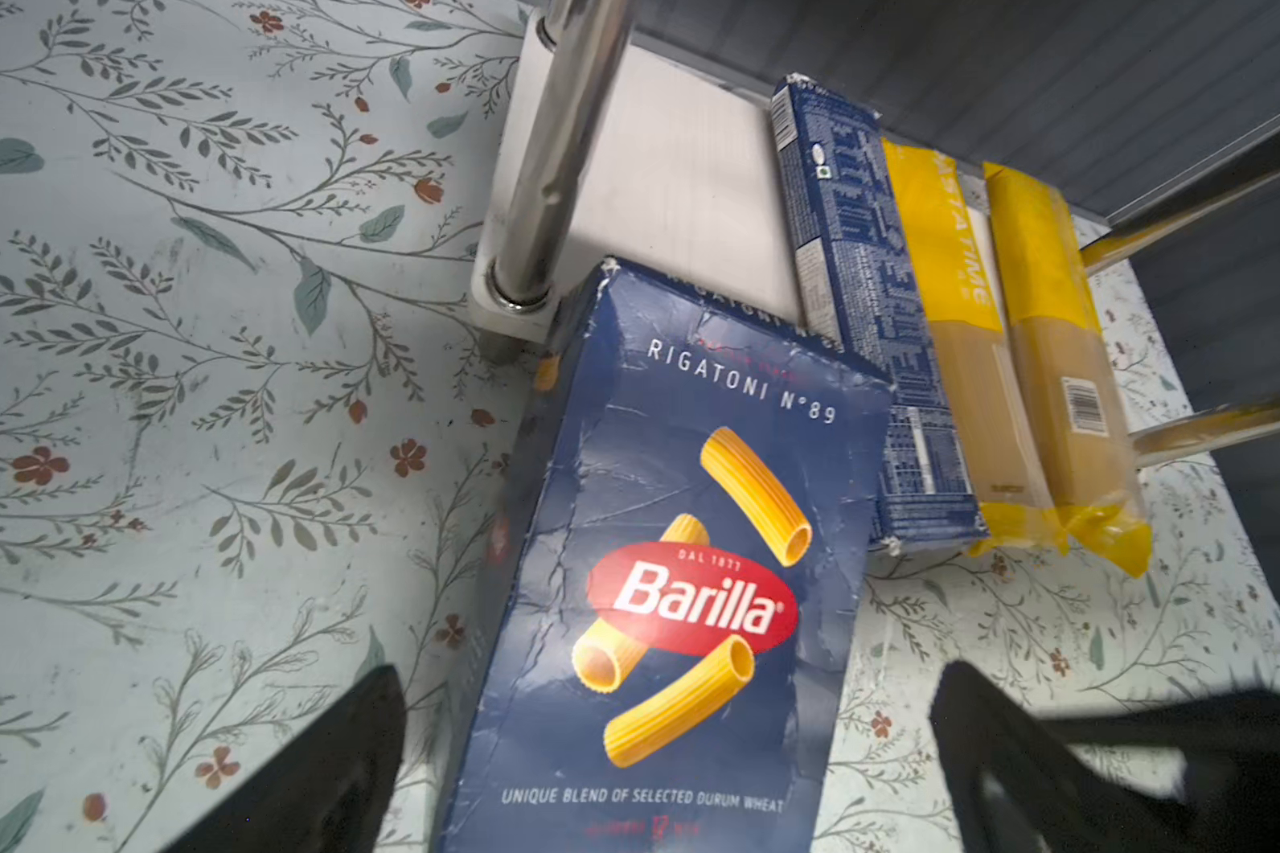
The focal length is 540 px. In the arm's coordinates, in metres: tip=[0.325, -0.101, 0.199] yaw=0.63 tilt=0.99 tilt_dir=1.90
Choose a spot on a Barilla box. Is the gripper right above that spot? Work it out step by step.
Barilla box: pixel (864, 312)
Spot straight below the gripper: (555, 681)
Offset right in the picture ≈ 0.153 m
Offset up in the picture ≈ 0.163 m
Picture right, in the arm's axes = (cos(yaw), sin(yaw)) = (cos(0.63), sin(0.63)) = (0.808, 0.589)
Picture up, in the arm's axes = (-sin(yaw), cos(yaw)) = (-0.589, 0.808)
Move = offset right × picture right + offset up × picture up = 0.153 × (0.808, 0.589) + 0.163 × (-0.589, 0.808) = (0.028, 0.222) m
Target = tip + move = (0.325, -0.101) + (0.028, 0.222) = (0.353, 0.121) m
Length of the move = √(0.028² + 0.222²) = 0.224 m
Lined up (within 0.02 m)? 0.224 ≥ 0.02, so no
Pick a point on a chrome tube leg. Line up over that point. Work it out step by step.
Chrome tube leg: pixel (575, 108)
Spot straight below the gripper: (555, 681)
Offset right in the picture ≈ -0.022 m (as if seen from straight overhead; perspective puts the point's pixel right of the landing spot)
Offset up in the picture ≈ 0.148 m
Picture right, in the arm's axes = (cos(yaw), sin(yaw)) = (cos(0.63), sin(0.63)) = (0.808, 0.589)
Picture up, in the arm's axes = (-sin(yaw), cos(yaw)) = (-0.589, 0.808)
Move = offset right × picture right + offset up × picture up = -0.022 × (0.808, 0.589) + 0.148 × (-0.589, 0.808) = (-0.105, 0.107) m
Target = tip + move = (0.325, -0.101) + (-0.105, 0.107) = (0.220, 0.006) m
Length of the move = √((-0.105)² + 0.107²) = 0.150 m
Lined up before moving (within 0.02 m)? 0.150 ≥ 0.02, so no
